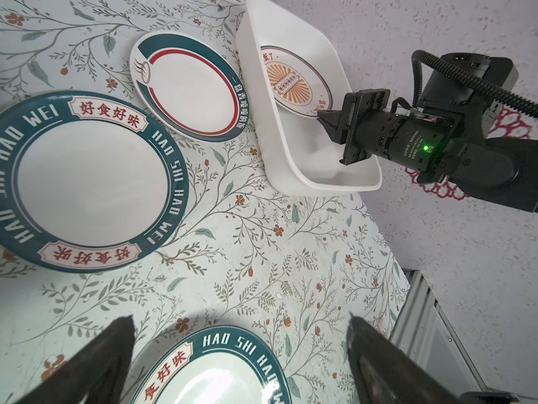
Prompt: By how much, and which way, is the teal-rimmed plate at (x=78, y=184) off to the side of the gripper?
A. left: 16.3 cm
B. right: 16.3 cm
Response: A

Prompt: fingertips to the teal-rimmed plate at (x=78, y=184), forward component along the approach axis only?
A. 27.5 cm
B. 14.4 cm
Response: B

